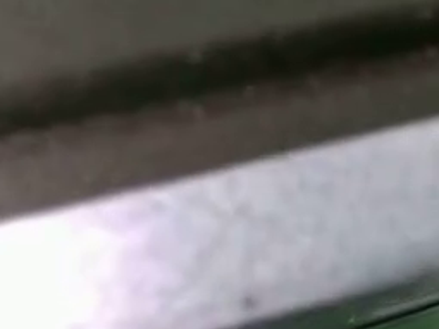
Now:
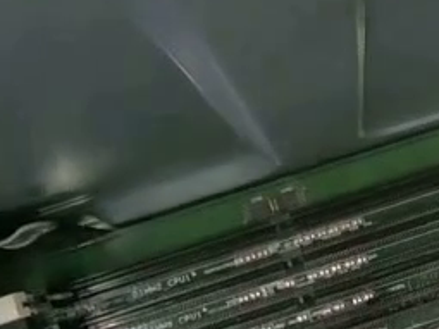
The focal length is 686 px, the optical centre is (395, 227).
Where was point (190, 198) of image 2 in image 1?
out of view
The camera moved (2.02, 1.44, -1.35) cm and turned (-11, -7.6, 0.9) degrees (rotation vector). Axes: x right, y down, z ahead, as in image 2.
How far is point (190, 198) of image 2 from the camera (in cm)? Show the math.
Same point in image 1: out of view, so can't triangulate
Estimated depth ~ 18.6 cm
